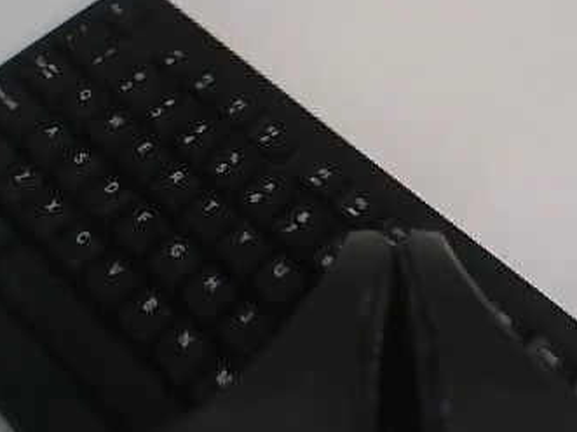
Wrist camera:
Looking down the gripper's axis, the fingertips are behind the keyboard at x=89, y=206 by 18 cm.
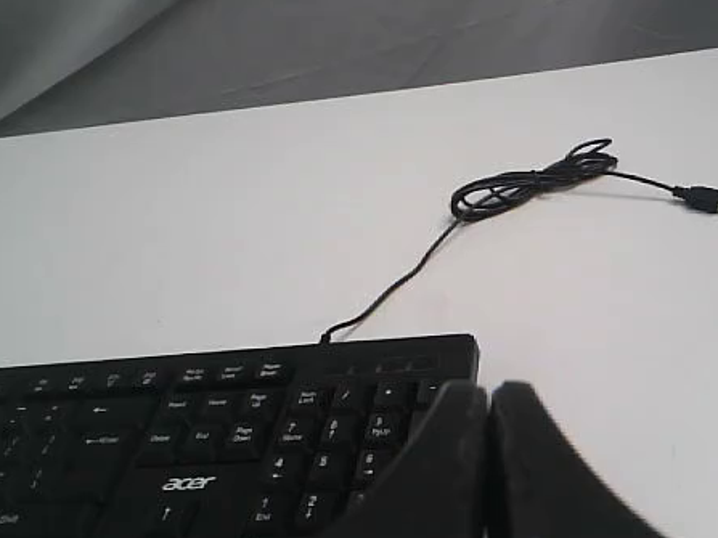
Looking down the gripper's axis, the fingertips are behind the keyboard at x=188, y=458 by 19 cm.
